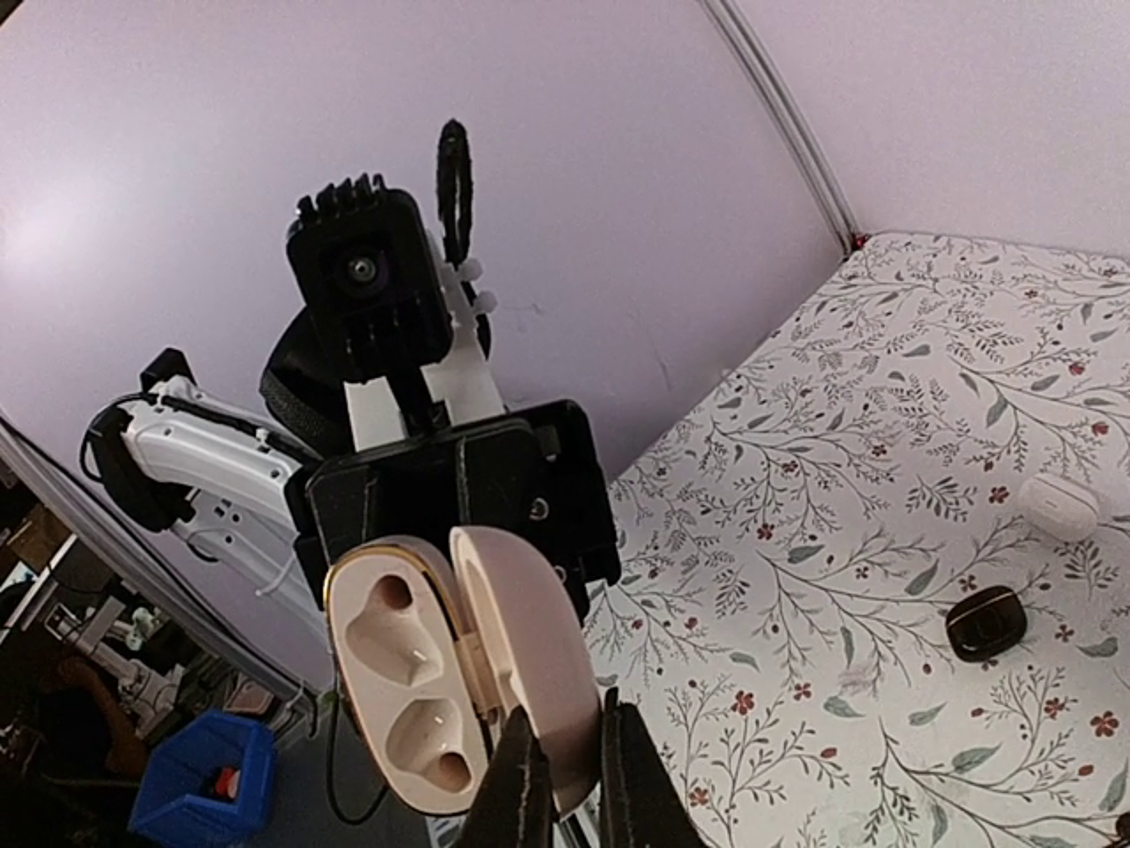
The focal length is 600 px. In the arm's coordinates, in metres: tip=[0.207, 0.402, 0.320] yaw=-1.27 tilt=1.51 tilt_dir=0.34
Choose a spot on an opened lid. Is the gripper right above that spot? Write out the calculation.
Opened lid: pixel (521, 663)
Where the gripper would land: (574, 728)
Error right in the image ≈ 0.005 m, ignoring height (the point only appears left of the landing spot because of the viewpoint)
Error up in the image ≈ 0.000 m
Image right, in the arm's axes = (cos(yaw), sin(yaw)) = (cos(-1.27), sin(-1.27)) = (0.296, -0.955)
Image up, in the arm's axes = (-sin(yaw), cos(yaw)) = (0.955, 0.296)
Move = error right × image right + error up × image up = 0.005 × (0.296, -0.955) + 0.000 × (0.955, 0.296) = (0.001, -0.005) m
New position = tip + move = (0.207, 0.402) + (0.001, -0.005) = (0.208, 0.397) m
Length of the move = √(0.001² + (-0.005)²) = 0.005 m
Lined up (within 0.02 m)? 0.005 < 0.02, so yes
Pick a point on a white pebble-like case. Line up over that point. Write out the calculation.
White pebble-like case: pixel (1060, 504)
Where the gripper would land: (574, 728)
Error right in the image ≈ 0.203 m
Error up in the image ≈ 0.186 m
Image right, in the arm's axes = (cos(yaw), sin(yaw)) = (cos(-1.27), sin(-1.27)) = (0.296, -0.955)
Image up, in the arm's axes = (-sin(yaw), cos(yaw)) = (0.955, 0.296)
Move = error right × image right + error up × image up = 0.203 × (0.296, -0.955) + 0.186 × (0.955, 0.296) = (0.238, -0.139) m
New position = tip + move = (0.207, 0.402) + (0.238, -0.139) = (0.445, 0.263) m
Length of the move = √(0.238² + (-0.139)²) = 0.276 m
Lined up before the move (within 0.02 m)? 0.276 ≥ 0.02, so no
